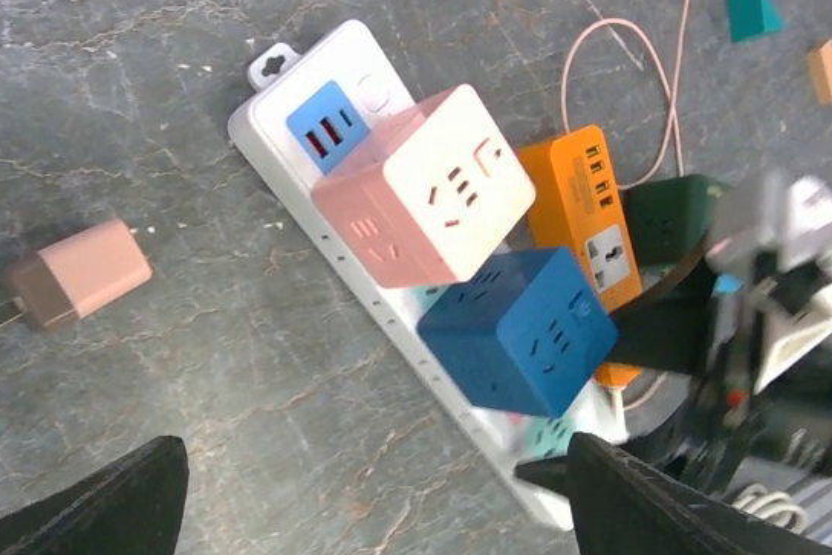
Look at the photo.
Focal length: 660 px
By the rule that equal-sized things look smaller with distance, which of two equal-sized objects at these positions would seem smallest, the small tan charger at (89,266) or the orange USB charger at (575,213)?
the orange USB charger
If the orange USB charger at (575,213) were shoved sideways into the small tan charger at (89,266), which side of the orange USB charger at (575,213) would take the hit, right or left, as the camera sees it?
left
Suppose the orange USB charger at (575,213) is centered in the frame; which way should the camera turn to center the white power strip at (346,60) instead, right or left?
left
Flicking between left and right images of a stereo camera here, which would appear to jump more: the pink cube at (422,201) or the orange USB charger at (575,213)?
the pink cube
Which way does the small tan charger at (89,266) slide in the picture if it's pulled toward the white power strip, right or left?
right
